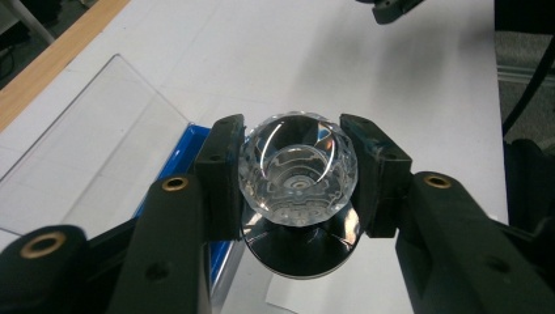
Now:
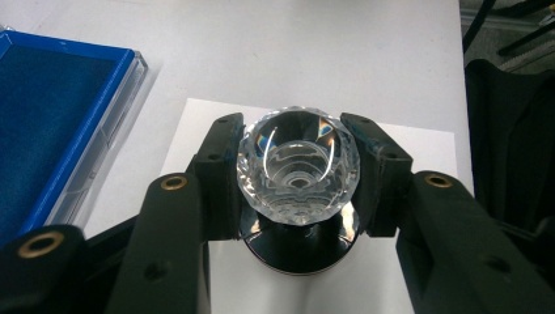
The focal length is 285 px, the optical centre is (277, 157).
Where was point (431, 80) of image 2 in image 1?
[477, 172]
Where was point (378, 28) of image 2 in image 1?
[437, 129]
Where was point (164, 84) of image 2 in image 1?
hidden
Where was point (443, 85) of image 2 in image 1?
[486, 177]
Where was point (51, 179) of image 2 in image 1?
hidden
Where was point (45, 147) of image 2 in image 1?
hidden
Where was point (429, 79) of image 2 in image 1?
[476, 171]
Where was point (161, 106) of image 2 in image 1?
hidden
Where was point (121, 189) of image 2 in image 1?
hidden
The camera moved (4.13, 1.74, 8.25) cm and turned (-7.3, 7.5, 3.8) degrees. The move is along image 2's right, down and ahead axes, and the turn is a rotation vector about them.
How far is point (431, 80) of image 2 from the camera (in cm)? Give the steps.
Match in image 1: (477, 172)
Lens distortion: small
Without the rotation = (477, 172) rotated by (7.3, -7.5, -3.8) degrees = (426, 125)
Disparity in y = 125 - 80 = 45 px
Pixels from centre = 125 - 157 = -32 px
Depth = (focal length × move down - pixels from centre × move ahead) / disparity = (285 × 1.74 - (-32) × 8.25) / 45 = (495.9 - (-264)) / 45 = 759.9 / 45 = 16.9 cm
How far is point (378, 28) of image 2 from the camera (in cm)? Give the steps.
Match in image 1: (437, 129)
Lens distortion: small
Without the rotation = (437, 129) rotated by (7.3, -7.5, -3.8) degrees = (391, 86)
Disparity in y = 86 - 28 = 58 px
Pixels from centre = 86 - 157 = -71 px
Depth = (focal length × move down - pixels from centre × move ahead) / disparity = (285 × 1.74 - (-71) × 8.25) / 58 = (495.9 - (-585.75)) / 58 = 1081.65 / 58 = 18.6 cm
